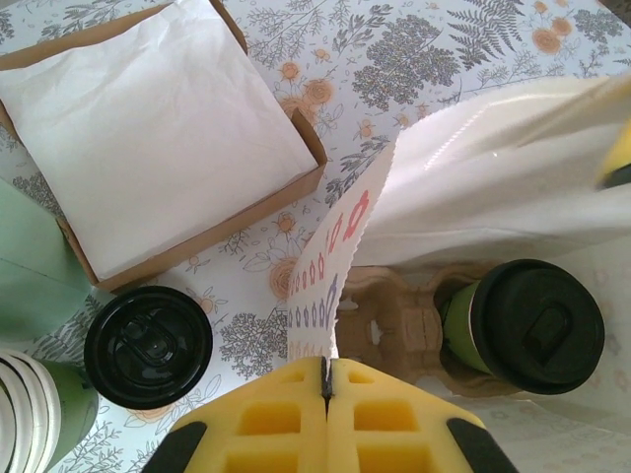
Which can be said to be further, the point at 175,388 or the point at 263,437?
the point at 175,388

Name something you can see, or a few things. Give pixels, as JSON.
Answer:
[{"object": "paper bag", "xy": [327, 284]}]

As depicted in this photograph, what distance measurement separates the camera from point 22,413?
17.6cm

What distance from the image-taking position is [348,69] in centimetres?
43.3

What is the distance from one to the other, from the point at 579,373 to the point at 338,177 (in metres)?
0.266

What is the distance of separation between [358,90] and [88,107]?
0.267m

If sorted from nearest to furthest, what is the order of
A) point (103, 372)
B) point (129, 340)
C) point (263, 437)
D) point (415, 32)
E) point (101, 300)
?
point (263, 437)
point (103, 372)
point (129, 340)
point (101, 300)
point (415, 32)

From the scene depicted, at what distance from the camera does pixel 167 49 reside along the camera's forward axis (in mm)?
344

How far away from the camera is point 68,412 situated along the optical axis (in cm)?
22.4

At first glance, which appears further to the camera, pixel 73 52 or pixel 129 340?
pixel 73 52

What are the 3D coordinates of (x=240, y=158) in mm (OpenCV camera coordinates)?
(-67, -68, 328)

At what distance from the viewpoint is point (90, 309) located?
1.041ft

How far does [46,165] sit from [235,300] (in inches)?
7.28

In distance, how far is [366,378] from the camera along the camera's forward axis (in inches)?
3.13

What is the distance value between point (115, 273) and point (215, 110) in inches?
6.33

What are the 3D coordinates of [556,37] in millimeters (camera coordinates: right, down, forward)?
(319, -267, 509)

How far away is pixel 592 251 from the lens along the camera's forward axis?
22.7 cm

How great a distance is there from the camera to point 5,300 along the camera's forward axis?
8.86 inches
